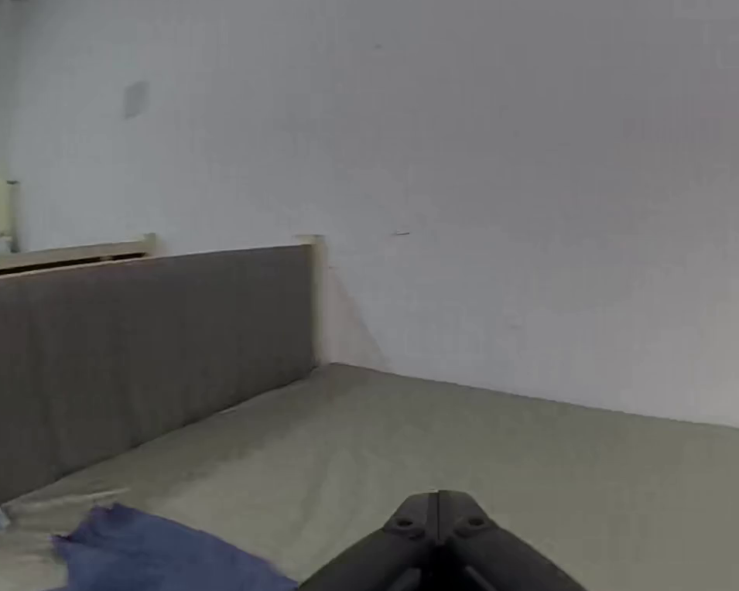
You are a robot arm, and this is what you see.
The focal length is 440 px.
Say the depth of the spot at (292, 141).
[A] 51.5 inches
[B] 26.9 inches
[A]

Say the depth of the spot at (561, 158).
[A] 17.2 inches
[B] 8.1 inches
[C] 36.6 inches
[C]

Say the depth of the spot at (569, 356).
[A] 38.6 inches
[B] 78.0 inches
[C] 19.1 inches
[A]

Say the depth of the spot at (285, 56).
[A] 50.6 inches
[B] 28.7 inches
[A]

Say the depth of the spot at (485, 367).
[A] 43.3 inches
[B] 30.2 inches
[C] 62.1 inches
[A]

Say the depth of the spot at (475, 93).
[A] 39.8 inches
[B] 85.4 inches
[A]

